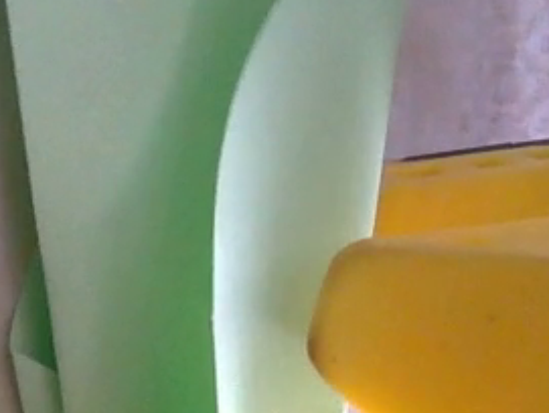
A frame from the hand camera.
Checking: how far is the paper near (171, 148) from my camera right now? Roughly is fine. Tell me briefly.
That's 3 inches.
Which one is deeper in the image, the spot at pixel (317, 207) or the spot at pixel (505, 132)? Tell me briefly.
The spot at pixel (505, 132) is deeper.
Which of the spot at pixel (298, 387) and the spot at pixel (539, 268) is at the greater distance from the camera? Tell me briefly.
The spot at pixel (298, 387) is further.
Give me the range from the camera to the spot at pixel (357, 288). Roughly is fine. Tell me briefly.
Approximately 3 inches.
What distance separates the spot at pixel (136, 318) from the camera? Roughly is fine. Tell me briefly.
Around 3 inches.
